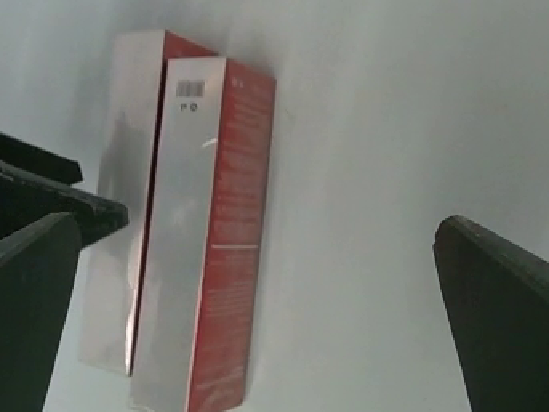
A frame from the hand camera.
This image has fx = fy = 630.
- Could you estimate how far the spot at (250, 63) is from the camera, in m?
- From the viewpoint of this photo, the spot at (250, 63) is 0.388 m away.
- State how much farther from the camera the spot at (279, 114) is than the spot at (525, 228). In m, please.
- The front-to-back separation from the spot at (525, 228) back to the spot at (279, 114) is 0.070 m.
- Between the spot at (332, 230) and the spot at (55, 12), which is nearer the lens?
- Between the spot at (55, 12) and the spot at (332, 230), the one closer to the camera is the spot at (332, 230).
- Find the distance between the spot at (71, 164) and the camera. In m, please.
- The spot at (71, 164) sits 0.389 m from the camera.
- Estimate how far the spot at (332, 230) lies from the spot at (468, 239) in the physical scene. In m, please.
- The vector from the spot at (468, 239) to the spot at (332, 230) has a length of 0.225 m.
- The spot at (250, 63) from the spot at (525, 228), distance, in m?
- The vector from the spot at (250, 63) to the spot at (525, 228) has a length of 0.188 m.
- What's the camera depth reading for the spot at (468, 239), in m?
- The camera sees the spot at (468, 239) at a depth of 0.131 m.
